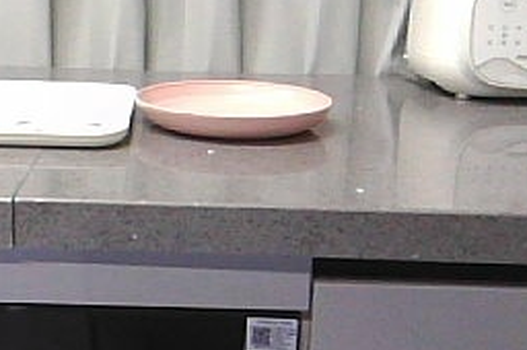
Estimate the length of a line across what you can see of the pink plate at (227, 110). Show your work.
Actual size ≈ 17.9 cm
Edge pixels: (141, 110), (328, 110)
Apparent size = 328 − 141 = 187 px
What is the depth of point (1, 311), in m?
0.805
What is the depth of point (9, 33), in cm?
137.5
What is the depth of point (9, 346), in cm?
81.3
